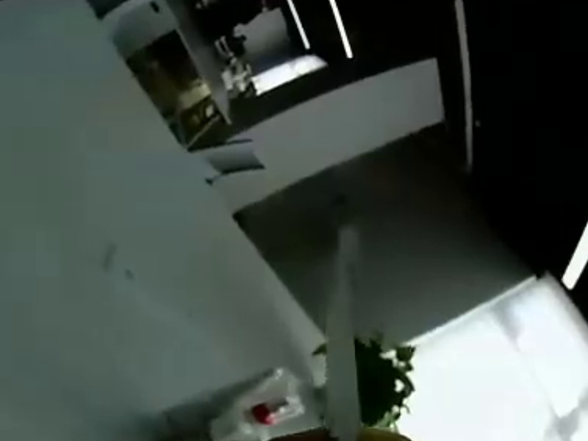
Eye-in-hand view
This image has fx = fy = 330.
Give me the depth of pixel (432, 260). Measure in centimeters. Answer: It's about 280cm away.
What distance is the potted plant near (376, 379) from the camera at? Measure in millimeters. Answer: That's 970mm.
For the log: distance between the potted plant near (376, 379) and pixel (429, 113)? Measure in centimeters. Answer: It comes to 266cm.
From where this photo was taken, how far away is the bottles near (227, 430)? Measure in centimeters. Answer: Estimated at 27cm.
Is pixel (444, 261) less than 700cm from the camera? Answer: yes
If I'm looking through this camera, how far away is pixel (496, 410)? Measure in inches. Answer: Around 71in.
